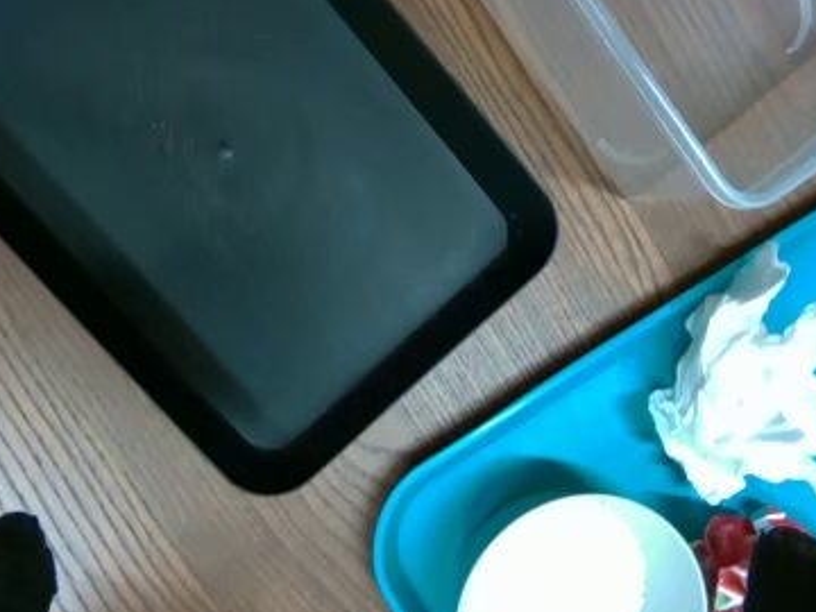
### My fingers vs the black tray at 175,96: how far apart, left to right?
Roughly 10.5 cm to the left for the black tray at 175,96.

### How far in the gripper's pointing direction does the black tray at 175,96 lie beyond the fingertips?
Something like 27.5 cm.

